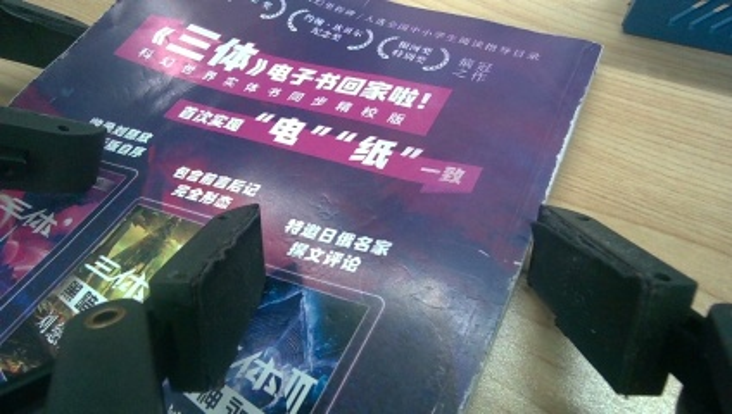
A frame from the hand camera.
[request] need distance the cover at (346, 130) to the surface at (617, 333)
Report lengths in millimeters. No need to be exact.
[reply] Around 96 mm.
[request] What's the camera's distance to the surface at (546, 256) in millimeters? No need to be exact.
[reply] Roughly 83 mm from the viewpoint.
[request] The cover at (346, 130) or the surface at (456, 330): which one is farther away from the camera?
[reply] The cover at (346, 130) is the more distant one.
